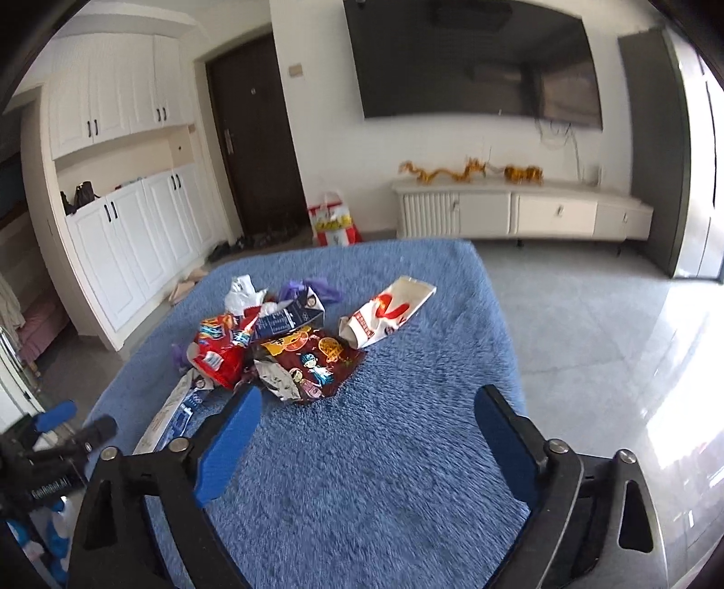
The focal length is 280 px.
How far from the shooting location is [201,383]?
10.22 inches

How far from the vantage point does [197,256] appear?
209.9cm

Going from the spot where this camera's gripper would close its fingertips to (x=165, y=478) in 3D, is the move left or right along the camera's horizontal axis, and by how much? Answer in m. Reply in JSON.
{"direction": "left", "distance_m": 0.056}

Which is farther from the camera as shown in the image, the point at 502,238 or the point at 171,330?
the point at 502,238

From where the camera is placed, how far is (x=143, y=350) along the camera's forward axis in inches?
14.76

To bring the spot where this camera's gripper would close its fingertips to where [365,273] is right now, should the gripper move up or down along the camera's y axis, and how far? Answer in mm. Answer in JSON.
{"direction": "up", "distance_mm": 93}

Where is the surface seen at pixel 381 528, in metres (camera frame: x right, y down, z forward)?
(0.009, 0.152, 0.148)

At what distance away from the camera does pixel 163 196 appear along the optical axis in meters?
1.63

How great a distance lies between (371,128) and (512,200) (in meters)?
0.88

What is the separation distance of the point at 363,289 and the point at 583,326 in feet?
3.19

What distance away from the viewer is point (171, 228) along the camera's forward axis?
1.76 metres

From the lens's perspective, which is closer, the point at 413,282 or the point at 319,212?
the point at 413,282

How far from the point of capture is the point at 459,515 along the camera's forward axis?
0.15 meters

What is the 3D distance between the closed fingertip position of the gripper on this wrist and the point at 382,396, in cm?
12.8

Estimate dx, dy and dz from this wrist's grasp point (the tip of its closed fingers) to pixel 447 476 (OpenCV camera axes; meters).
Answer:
(0.058, 0.088, 0.045)

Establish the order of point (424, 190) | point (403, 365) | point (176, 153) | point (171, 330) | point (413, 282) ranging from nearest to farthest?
point (403, 365) < point (413, 282) < point (171, 330) < point (424, 190) < point (176, 153)

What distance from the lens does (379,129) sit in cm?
136.3

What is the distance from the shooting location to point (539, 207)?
1.22 meters

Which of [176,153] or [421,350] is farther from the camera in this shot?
[176,153]

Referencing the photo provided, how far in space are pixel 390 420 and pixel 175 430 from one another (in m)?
0.22

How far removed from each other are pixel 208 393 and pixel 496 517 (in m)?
0.31

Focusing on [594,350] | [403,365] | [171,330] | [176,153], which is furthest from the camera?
[176,153]

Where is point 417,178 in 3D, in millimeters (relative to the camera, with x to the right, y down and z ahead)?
(276, -727, 1427)

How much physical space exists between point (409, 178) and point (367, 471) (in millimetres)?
1543

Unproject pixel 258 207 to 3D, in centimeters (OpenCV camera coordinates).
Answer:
(-104.4, -96.0, 238.6)

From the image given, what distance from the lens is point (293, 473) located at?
7.60 inches

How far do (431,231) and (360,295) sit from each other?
1.15m
